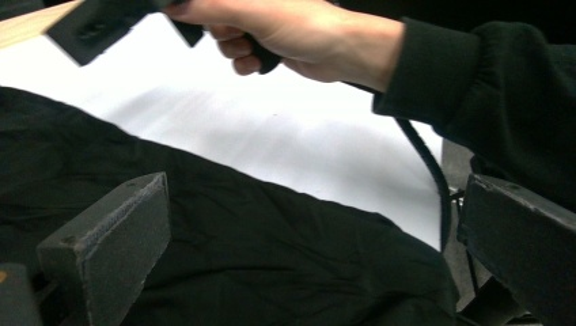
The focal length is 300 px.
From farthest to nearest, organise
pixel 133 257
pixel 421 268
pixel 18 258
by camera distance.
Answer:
pixel 421 268 → pixel 18 258 → pixel 133 257

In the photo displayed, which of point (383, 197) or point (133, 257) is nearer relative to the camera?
point (133, 257)

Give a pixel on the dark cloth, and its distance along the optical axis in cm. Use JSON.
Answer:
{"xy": [271, 258], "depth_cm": 22.2}

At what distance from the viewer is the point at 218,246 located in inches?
8.68

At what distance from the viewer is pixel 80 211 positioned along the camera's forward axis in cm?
21.2

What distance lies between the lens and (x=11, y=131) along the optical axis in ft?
0.78

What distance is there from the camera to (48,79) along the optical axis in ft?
1.01

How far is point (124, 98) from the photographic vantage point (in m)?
0.31

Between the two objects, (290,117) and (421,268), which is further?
(290,117)

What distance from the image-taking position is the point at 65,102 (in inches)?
11.43

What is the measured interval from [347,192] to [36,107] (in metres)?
0.29

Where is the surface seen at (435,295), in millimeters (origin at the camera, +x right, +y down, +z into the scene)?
(115, 104, 229)

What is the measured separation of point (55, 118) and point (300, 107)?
0.24 meters

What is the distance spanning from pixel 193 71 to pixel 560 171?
36.8cm

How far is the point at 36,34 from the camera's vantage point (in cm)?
39.1

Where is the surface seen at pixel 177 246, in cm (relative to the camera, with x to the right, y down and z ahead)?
(-8.0, 6.0, 21.4)

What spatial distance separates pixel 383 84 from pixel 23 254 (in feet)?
0.88

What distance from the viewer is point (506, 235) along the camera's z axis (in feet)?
0.24
